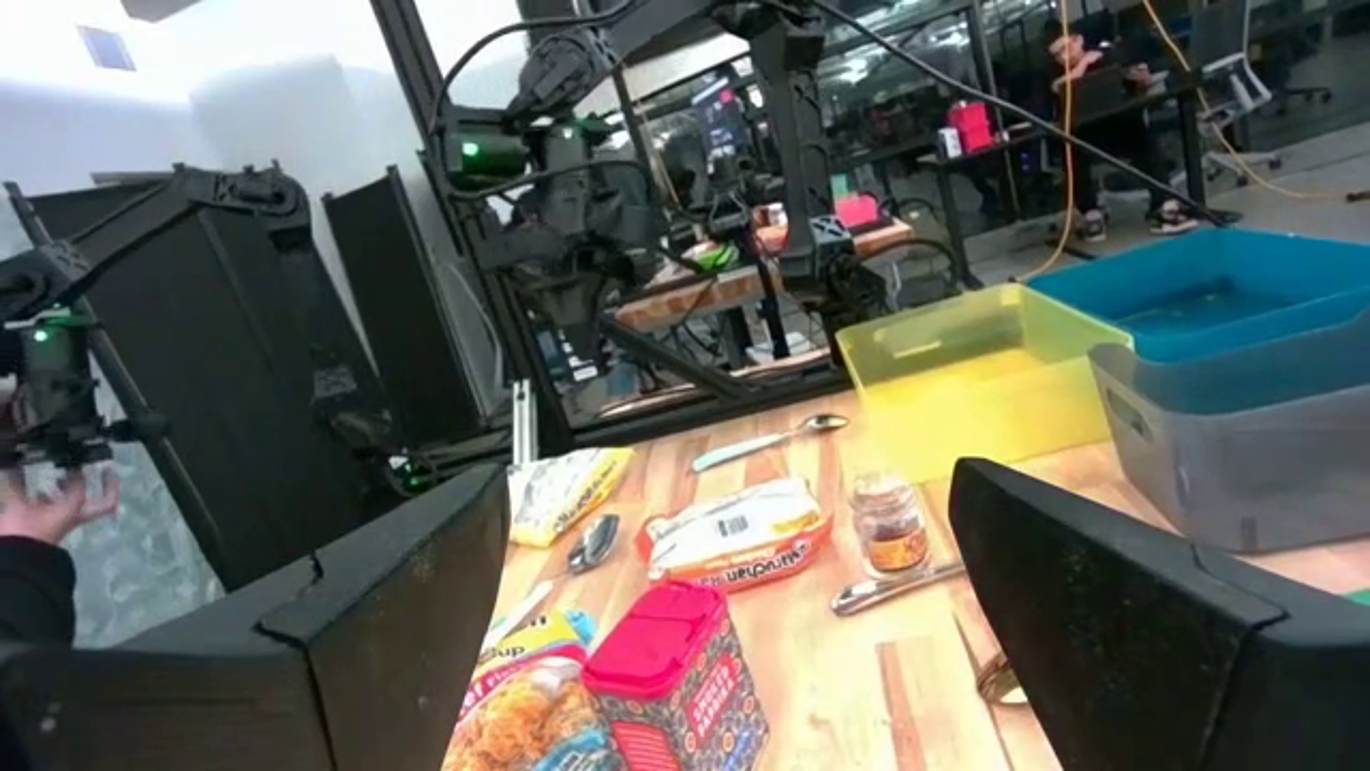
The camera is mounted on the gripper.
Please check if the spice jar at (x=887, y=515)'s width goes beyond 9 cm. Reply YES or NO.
NO
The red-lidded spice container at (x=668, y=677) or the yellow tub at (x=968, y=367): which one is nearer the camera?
The red-lidded spice container
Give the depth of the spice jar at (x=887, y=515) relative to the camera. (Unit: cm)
41 cm
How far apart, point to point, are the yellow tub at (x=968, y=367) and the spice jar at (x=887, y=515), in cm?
35 cm
